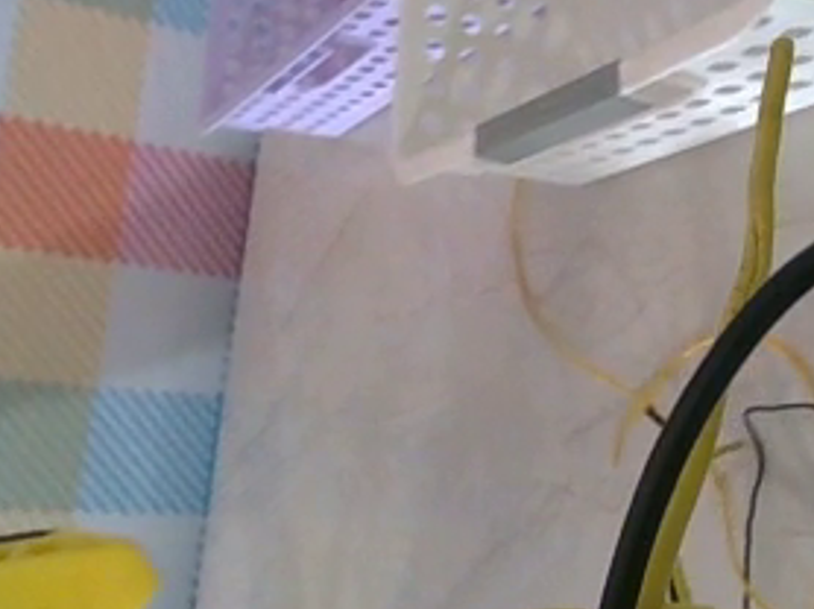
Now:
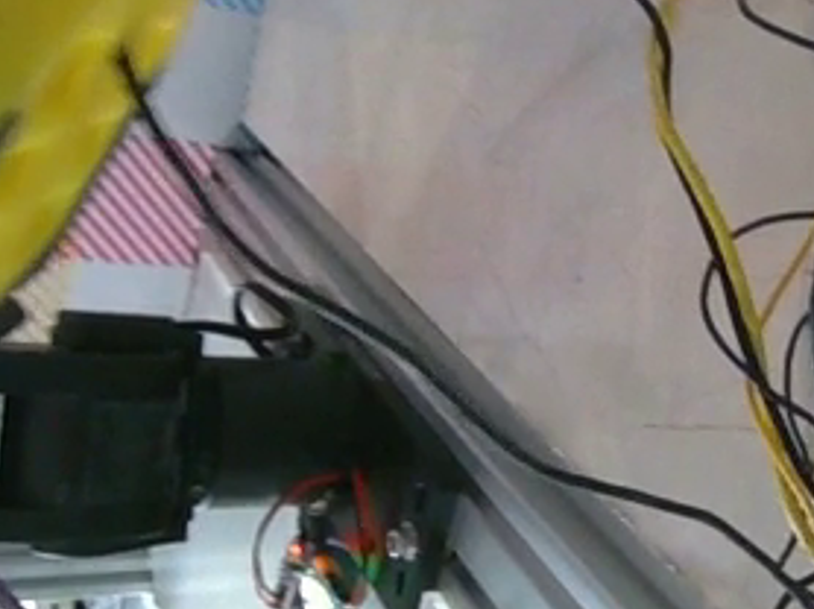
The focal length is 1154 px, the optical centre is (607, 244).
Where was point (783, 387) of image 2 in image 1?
out of view
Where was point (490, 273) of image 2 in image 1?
out of view
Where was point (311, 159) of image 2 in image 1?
out of view
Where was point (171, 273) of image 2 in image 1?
out of view
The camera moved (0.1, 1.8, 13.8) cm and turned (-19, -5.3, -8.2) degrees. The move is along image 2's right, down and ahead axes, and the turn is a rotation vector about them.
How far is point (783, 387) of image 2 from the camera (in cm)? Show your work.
In image 1: out of view, so can't triangulate
Depth by eye ≈ 27.9 cm
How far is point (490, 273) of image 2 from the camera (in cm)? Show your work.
In image 1: out of view, so can't triangulate
Depth by eye ≈ 41.1 cm
